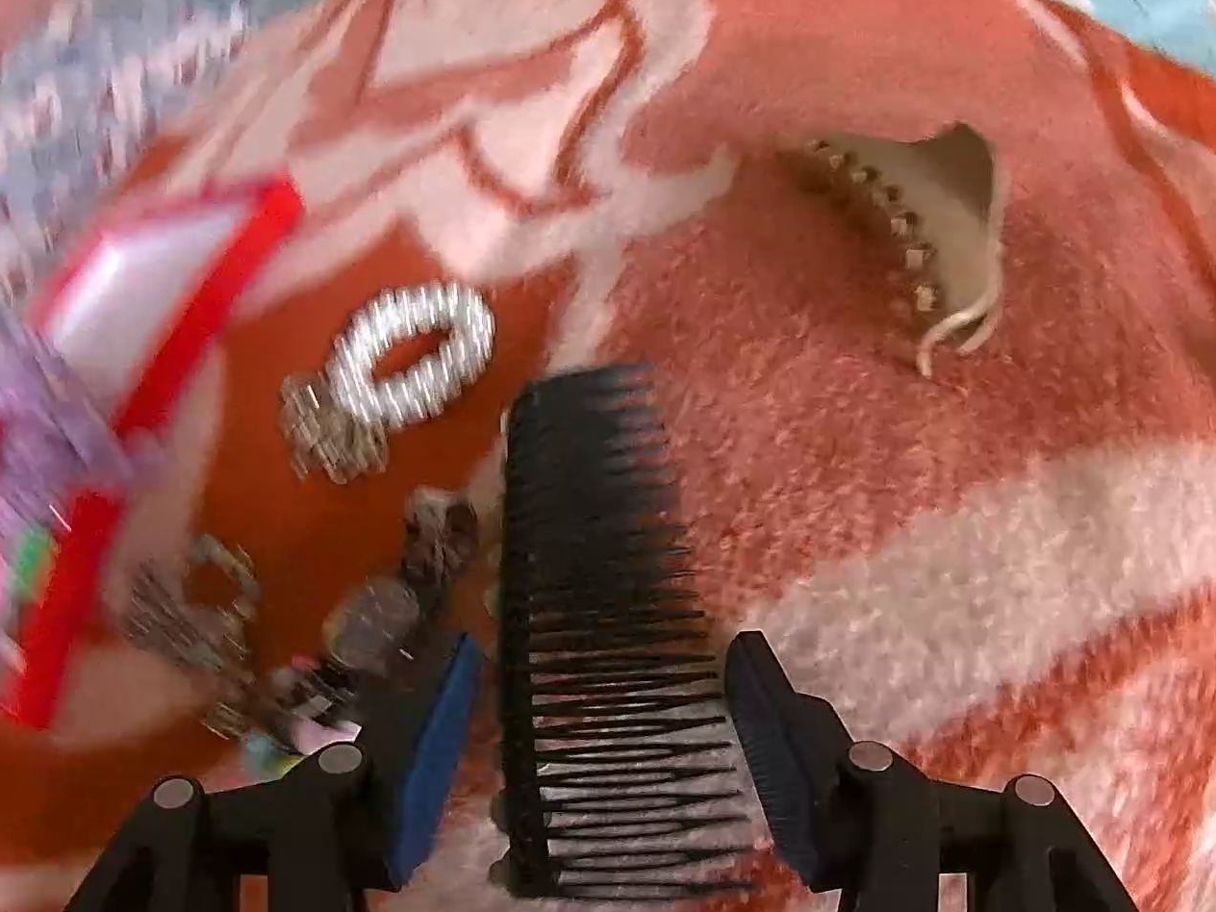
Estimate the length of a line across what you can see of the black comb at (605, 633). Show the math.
Real size ~ 4.6 cm
Opposite edges: (497, 631), (712, 636)
Size in the image = sqrt((712 - 497)**2 + (636 - 631)**2) = 215 px
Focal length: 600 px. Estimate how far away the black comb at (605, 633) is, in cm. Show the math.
Depth = focal length * real size / size in the image = 600 * 4.6 / 215 = 12.8 cm
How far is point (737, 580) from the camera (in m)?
0.129
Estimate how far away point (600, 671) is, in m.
0.118
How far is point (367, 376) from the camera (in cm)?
20.0
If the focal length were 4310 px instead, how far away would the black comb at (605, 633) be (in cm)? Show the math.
Depth = focal length * real size / size in the image = 4310 * 4.6 / 215 = 92.2 cm
